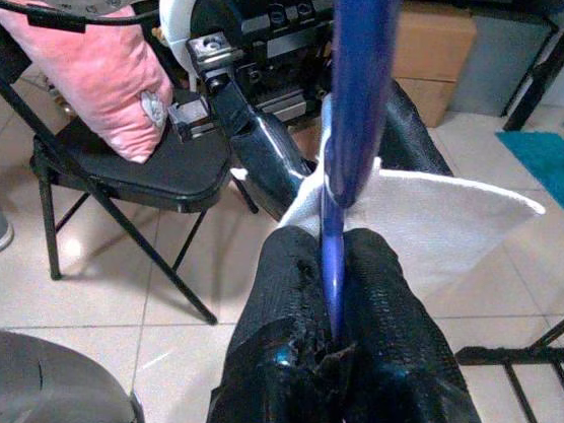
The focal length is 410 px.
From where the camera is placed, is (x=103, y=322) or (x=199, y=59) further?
(x=103, y=322)

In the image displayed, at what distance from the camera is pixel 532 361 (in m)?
0.92

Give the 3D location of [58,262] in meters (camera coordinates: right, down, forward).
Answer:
(-0.540, 0.124, 1.002)

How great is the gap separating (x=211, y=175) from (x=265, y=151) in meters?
0.71

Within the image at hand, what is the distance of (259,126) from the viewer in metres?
0.13

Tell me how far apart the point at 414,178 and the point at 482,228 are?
0.04m

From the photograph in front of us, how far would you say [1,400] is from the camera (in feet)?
1.07

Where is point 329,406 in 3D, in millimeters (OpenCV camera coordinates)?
(7, 30, 61)

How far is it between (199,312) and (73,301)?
307 millimetres

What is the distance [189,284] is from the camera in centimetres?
102.7

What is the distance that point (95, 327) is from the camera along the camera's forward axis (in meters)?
0.95

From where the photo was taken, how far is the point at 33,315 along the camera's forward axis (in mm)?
967

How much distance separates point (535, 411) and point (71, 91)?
1134mm

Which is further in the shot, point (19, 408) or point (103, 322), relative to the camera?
point (103, 322)

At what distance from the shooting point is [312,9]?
0.433ft

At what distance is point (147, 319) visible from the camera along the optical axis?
96.8 cm

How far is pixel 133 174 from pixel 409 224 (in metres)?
0.77

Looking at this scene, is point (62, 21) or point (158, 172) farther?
point (158, 172)

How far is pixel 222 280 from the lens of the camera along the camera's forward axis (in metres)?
1.04

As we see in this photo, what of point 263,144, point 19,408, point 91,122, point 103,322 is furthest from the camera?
point 103,322

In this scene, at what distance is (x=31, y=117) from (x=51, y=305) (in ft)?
1.63

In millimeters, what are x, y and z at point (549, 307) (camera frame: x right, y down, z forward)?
(701, 253, 1024)

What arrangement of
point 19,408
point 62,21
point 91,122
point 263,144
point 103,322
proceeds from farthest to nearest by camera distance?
point 103,322
point 91,122
point 19,408
point 62,21
point 263,144
